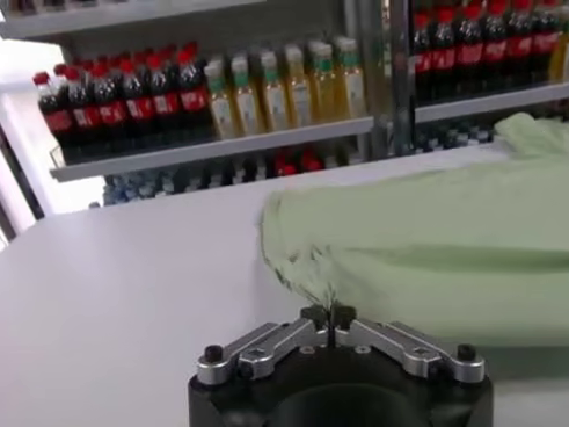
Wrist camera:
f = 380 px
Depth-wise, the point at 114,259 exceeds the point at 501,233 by 8.7 centimetres.
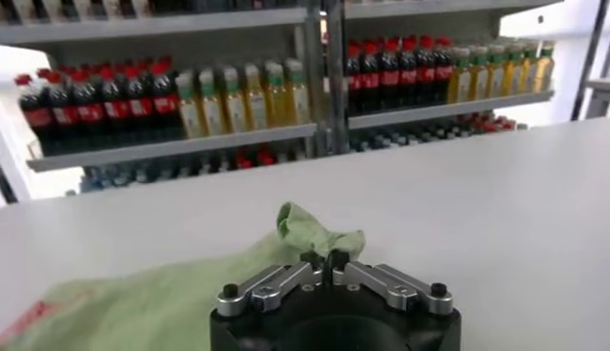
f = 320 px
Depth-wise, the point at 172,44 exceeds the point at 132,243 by 82.8 centimetres.
